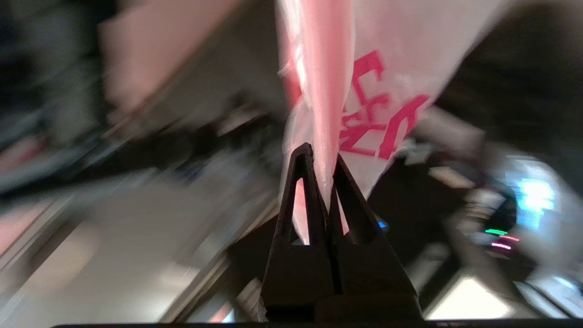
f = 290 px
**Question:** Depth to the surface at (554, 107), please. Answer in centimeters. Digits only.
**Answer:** 41.1

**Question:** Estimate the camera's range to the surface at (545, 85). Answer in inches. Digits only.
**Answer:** 16.7

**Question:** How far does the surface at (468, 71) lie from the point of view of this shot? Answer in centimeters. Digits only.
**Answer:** 43.6

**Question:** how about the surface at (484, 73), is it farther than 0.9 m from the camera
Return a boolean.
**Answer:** false

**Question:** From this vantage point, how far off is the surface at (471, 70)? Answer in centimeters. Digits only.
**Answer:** 43.5

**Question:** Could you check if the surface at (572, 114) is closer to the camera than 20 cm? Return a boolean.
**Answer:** false

